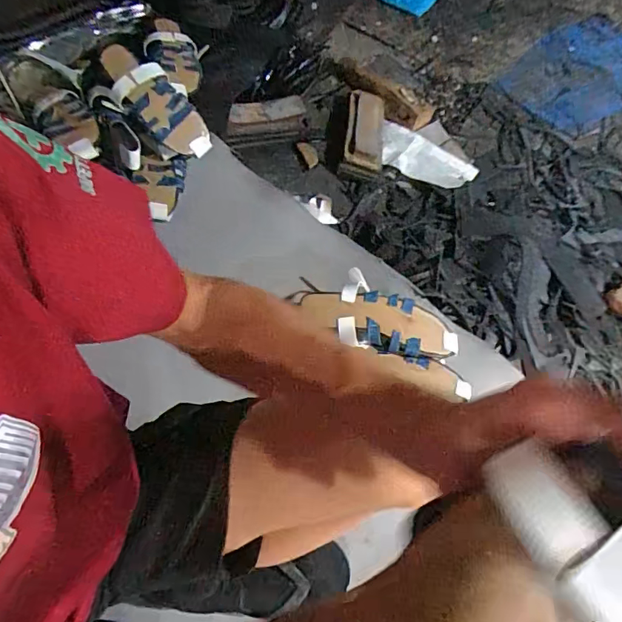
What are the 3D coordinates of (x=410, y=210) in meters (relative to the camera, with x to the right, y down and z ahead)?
(0.209, -0.210, 0.996)

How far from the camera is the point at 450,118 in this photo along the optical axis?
1175 millimetres

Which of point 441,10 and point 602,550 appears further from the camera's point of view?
point 441,10

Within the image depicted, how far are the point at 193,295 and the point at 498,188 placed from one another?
34.91 inches

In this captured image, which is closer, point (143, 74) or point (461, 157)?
point (143, 74)

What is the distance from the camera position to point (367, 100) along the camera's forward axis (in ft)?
3.510

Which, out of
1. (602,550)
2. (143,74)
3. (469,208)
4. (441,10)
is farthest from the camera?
(441,10)

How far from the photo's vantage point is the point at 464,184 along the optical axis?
1039 millimetres

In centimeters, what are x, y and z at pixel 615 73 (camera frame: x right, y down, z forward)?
(80.8, -63.1, 126.5)

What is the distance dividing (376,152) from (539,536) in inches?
36.49

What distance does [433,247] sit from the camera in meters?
0.926

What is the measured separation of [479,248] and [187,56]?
27.03 inches

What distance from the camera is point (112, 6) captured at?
109.2 centimetres

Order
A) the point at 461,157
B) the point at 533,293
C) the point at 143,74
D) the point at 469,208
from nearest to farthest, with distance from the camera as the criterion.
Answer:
the point at 143,74, the point at 533,293, the point at 469,208, the point at 461,157

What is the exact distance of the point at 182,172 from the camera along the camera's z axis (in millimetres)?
886

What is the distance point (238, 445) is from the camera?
1.438 feet

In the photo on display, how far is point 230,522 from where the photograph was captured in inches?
18.00

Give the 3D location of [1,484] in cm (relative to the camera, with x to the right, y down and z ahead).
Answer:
(-17.9, 10.0, 27.5)

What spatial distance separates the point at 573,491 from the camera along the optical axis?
0.201 m

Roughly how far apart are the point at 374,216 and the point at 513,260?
0.287 metres

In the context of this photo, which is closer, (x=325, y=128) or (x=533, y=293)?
(x=533, y=293)

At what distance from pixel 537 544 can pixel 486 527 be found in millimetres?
21

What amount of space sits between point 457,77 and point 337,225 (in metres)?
0.590
